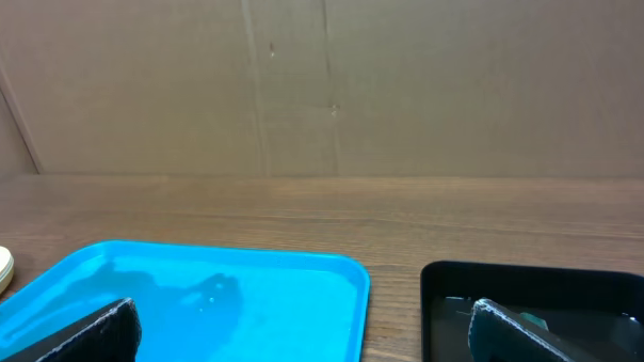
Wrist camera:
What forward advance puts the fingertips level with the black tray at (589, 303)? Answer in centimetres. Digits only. 16.3
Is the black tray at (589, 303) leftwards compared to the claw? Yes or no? No
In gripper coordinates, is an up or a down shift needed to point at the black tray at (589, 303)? down
